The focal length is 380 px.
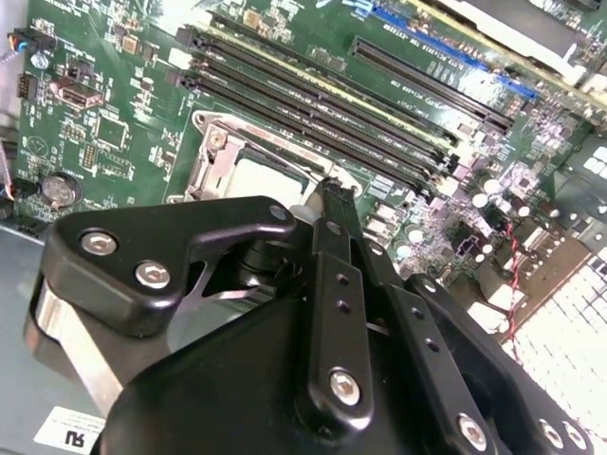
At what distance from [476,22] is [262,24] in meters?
0.104

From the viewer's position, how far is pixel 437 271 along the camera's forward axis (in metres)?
0.242

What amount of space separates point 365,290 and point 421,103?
12.6 cm

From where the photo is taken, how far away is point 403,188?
0.217 m

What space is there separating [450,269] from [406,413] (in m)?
0.186

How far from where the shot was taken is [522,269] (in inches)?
8.67

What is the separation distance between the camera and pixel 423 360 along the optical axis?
0.077m

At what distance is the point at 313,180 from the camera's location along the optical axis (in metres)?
0.209

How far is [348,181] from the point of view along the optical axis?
0.708 ft

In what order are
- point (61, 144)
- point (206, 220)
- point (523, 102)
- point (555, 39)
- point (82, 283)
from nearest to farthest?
point (82, 283) → point (206, 220) → point (555, 39) → point (523, 102) → point (61, 144)

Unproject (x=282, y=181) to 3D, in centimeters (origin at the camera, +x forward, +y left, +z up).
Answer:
(21.1, 1.1, 2.4)

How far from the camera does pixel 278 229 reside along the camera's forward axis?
0.355 ft

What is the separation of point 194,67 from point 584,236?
21.7 cm

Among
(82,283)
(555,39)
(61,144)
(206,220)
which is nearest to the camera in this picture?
(82,283)

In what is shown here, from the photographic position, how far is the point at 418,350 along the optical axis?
3.12 inches

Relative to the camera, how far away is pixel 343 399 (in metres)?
0.061

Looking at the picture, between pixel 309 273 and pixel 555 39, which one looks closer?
pixel 309 273

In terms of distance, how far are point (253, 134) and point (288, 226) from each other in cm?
10.9

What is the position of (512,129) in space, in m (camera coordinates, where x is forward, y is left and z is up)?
(0.197, -0.111, 0.050)

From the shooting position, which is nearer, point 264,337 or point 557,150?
point 264,337

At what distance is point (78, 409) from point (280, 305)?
153 millimetres

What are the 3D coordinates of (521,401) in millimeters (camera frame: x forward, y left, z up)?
(84, -50, -40)

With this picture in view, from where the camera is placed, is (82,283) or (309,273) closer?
(82,283)
